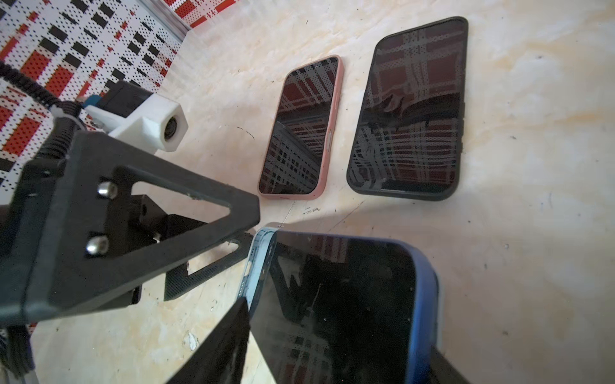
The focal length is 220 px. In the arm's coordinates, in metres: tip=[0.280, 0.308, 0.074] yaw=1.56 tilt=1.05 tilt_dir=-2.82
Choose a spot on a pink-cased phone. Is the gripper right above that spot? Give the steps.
Pink-cased phone: at (306, 196)
Spot straight below the gripper: (355, 310)
Error right in the picture ~ -0.031 m
Error up in the picture ~ 0.082 m
Picture right, in the arm's axes = (cos(yaw), sin(yaw)) = (cos(1.56), sin(1.56)) = (0.011, 1.000)
Picture up, in the arm's axes = (-sin(yaw), cos(yaw)) = (-1.000, 0.011)
Move = error right * picture right + error up * picture up = -0.031 * (0.011, 1.000) + 0.082 * (-1.000, 0.011) = (-0.082, -0.030) m
Goal = tip + move = (0.280, 0.308) + (-0.082, -0.030) = (0.198, 0.278) m
Distance to move = sqrt((-0.082)**2 + (-0.030)**2) = 0.087 m
Lined up (within 0.02 m)? 0.087 >= 0.02, so no
